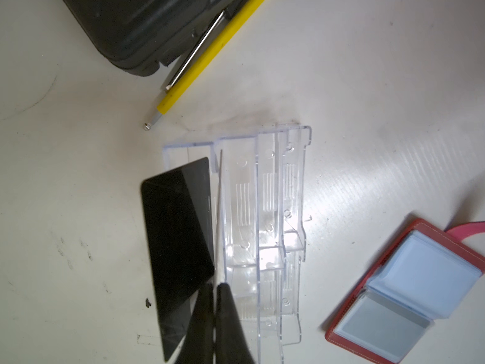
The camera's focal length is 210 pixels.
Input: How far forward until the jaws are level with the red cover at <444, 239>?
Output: roughly 10 cm
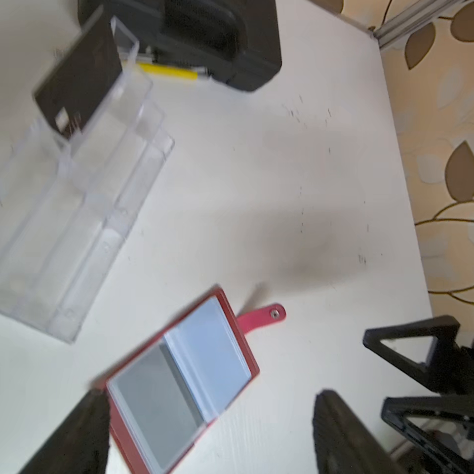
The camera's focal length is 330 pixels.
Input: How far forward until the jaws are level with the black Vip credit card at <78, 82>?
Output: roughly 17 cm
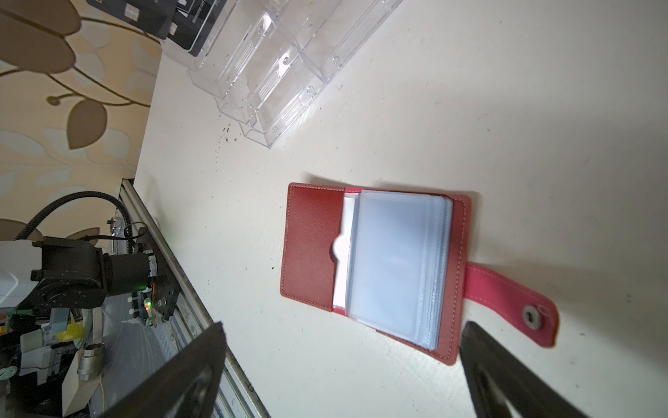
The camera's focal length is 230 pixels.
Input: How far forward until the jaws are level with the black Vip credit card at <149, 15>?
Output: roughly 21 cm
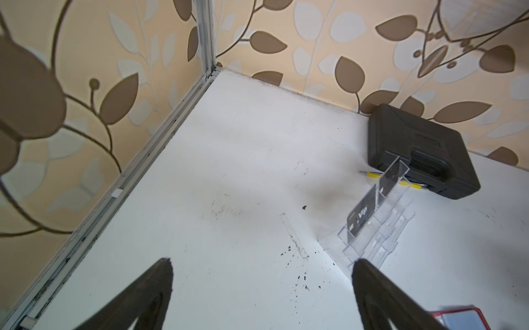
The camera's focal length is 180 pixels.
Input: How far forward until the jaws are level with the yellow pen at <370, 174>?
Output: roughly 33 cm
